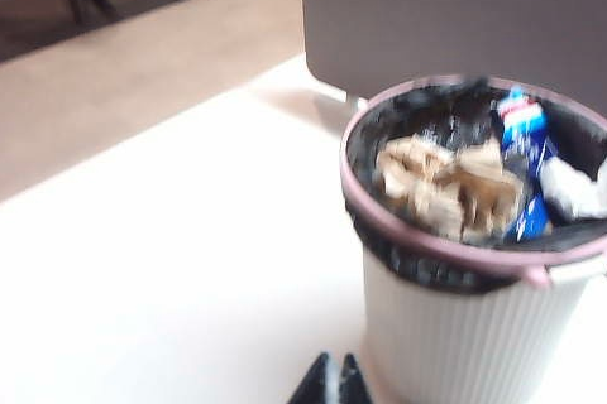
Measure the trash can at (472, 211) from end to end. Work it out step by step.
True size: about 31.6 cm
Edge pixels: (373, 359), (552, 92)
Size in the image = sqrt((552 - 373)^2 + (359 - 92)^2) = 321 px
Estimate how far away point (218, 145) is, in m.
0.918
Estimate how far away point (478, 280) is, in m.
0.386
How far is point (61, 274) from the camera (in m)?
0.683
